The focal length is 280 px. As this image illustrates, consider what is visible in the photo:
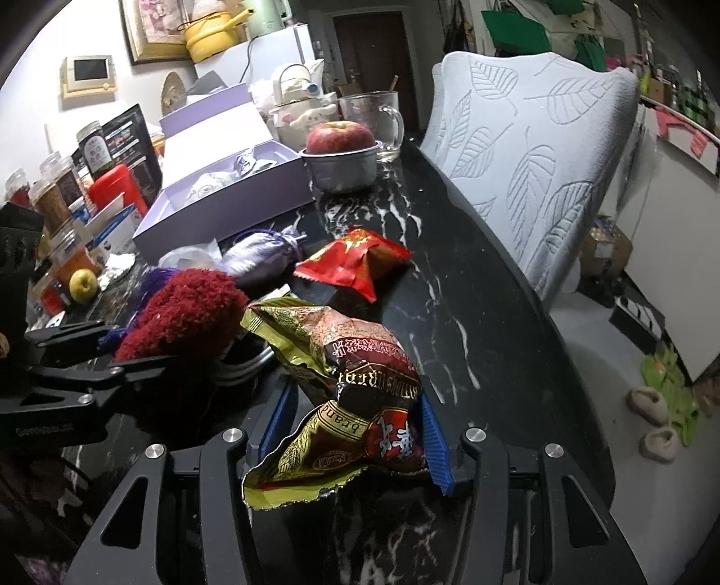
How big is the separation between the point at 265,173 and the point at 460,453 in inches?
11.96

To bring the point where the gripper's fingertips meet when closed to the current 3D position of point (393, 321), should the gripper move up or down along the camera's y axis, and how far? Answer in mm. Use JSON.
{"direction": "up", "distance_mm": 27}

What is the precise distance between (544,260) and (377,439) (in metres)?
0.317

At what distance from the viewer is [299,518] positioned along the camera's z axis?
98 mm

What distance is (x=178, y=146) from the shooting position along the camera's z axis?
0.432 m

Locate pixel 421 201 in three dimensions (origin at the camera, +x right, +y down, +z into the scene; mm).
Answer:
(71, -111, 271)

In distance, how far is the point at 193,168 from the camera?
1.311 ft

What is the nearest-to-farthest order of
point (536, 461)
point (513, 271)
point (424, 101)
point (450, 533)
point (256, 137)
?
point (536, 461)
point (450, 533)
point (513, 271)
point (256, 137)
point (424, 101)

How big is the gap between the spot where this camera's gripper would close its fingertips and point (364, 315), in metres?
0.058

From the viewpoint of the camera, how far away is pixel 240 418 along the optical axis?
139mm

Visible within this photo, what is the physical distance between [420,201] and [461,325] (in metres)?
0.167

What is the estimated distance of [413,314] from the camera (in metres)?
0.170

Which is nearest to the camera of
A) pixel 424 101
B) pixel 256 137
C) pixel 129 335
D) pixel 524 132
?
pixel 129 335

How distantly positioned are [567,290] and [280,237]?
1.361 m

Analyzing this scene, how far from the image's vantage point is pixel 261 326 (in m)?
0.103

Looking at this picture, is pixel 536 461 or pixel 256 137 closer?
pixel 536 461

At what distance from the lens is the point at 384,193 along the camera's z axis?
0.298 metres

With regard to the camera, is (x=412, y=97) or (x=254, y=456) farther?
(x=412, y=97)

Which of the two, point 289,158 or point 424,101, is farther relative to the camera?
point 424,101

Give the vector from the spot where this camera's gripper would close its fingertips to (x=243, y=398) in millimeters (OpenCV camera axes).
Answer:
(-66, 17, 18)

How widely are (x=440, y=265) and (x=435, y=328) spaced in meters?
0.060

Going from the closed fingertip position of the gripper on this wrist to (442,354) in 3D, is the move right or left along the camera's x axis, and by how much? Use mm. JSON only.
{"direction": "right", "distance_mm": 48}

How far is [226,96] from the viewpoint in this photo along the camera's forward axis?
455mm

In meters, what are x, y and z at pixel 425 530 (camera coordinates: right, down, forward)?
(0.030, 0.095, 0.086)

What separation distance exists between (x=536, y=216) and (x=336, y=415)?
0.347 meters

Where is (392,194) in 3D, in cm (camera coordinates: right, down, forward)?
(4.3, -12.8, 29.5)

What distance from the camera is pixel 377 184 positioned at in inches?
12.57
